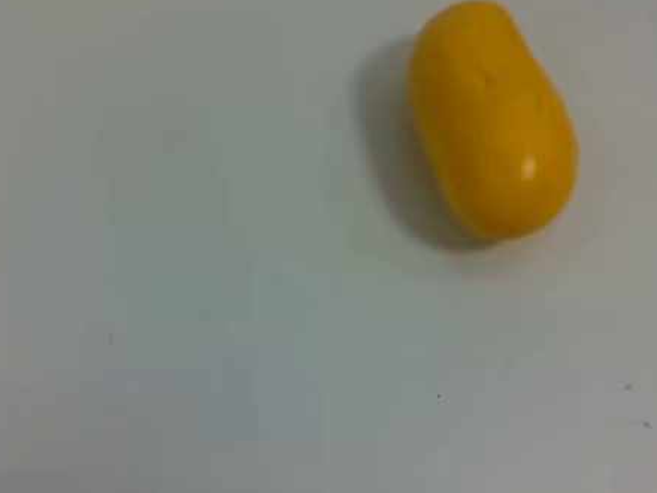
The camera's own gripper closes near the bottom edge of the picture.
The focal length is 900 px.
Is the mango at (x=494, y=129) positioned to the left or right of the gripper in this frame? I'm going with right.
